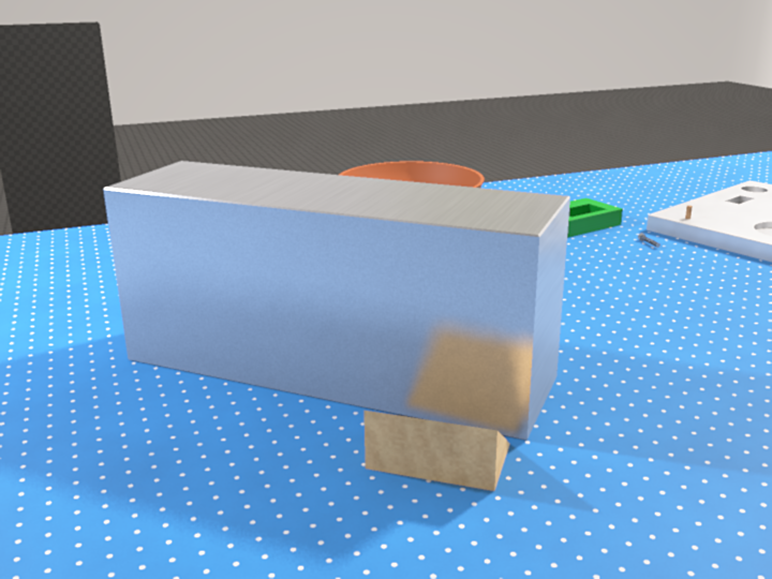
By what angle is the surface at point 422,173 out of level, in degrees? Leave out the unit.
62
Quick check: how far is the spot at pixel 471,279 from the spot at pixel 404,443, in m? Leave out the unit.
0.083
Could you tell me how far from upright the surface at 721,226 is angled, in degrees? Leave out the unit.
89
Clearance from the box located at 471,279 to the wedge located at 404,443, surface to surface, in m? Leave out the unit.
0.005
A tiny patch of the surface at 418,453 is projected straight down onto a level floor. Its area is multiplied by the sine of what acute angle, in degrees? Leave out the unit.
0
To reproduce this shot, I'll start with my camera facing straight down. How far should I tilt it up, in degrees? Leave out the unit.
68
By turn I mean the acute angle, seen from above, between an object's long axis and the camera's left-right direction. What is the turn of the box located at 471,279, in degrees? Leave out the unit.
23
